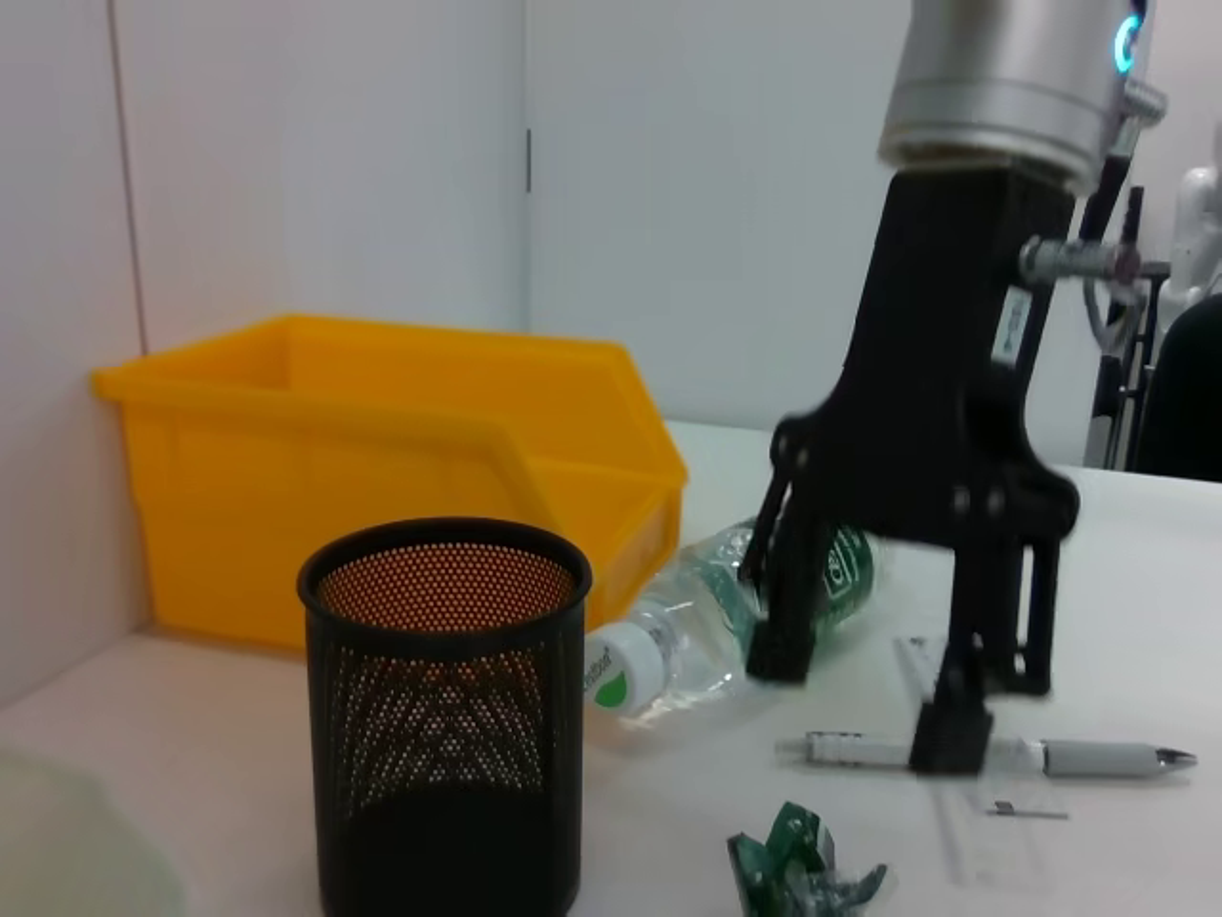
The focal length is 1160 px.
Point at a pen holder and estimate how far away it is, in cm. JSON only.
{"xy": [396, 705], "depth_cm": 29.4}
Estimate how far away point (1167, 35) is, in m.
2.256
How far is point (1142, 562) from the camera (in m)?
0.606
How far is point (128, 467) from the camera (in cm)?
49.0
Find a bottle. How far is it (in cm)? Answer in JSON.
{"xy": [676, 654], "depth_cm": 43.2}
